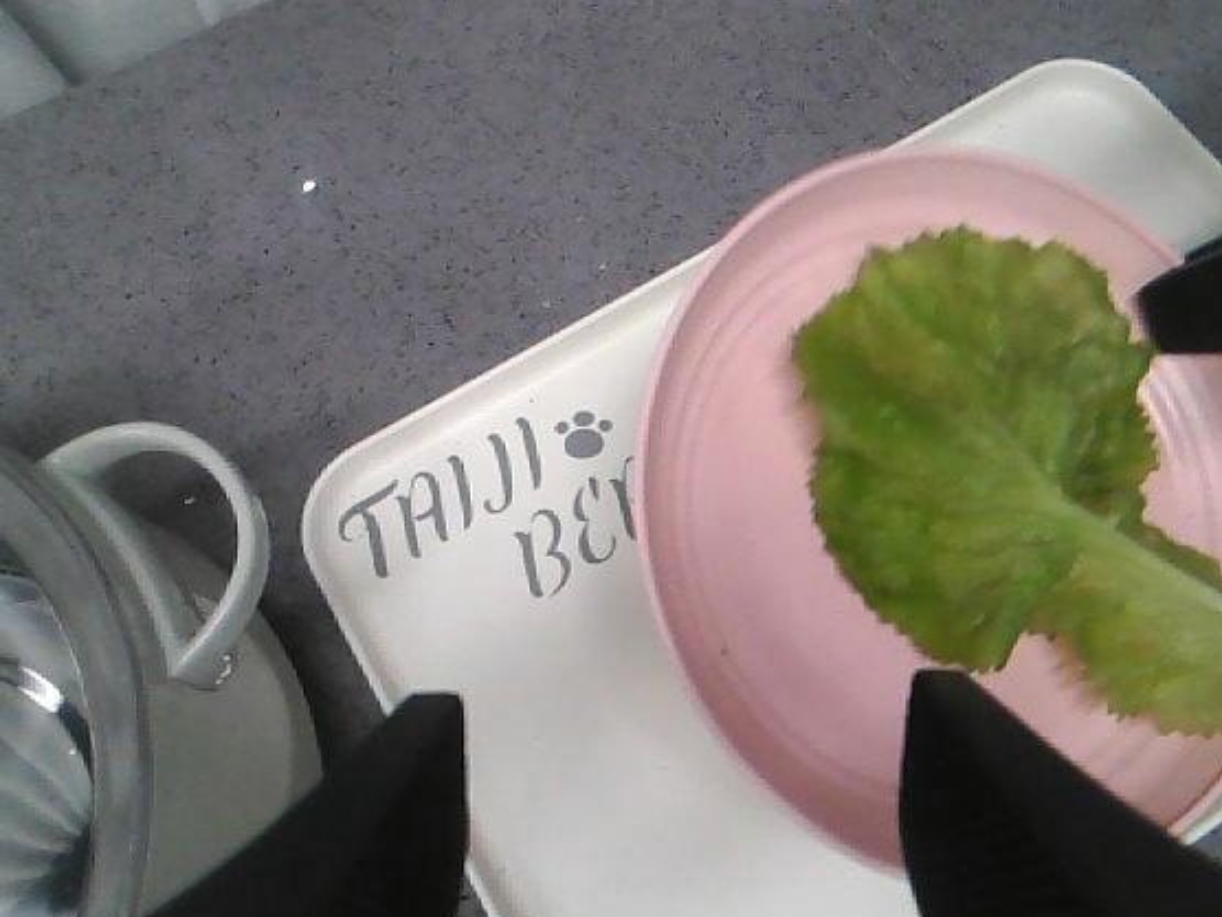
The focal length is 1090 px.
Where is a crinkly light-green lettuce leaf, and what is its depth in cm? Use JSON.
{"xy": [974, 370], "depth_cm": 29.5}
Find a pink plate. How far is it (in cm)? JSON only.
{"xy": [794, 667], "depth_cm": 29.8}
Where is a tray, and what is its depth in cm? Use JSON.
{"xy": [671, 911], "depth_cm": 34.8}
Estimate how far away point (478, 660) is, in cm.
38.0
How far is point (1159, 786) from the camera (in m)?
0.300
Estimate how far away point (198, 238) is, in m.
0.454
